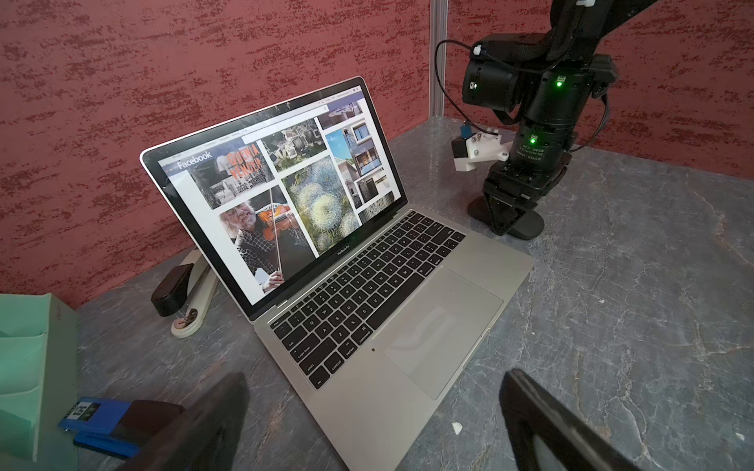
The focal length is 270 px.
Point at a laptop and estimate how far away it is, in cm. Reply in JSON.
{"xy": [370, 290], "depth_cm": 34.3}
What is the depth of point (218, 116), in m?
0.450
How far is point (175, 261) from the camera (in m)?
0.445
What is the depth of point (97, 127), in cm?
35.8
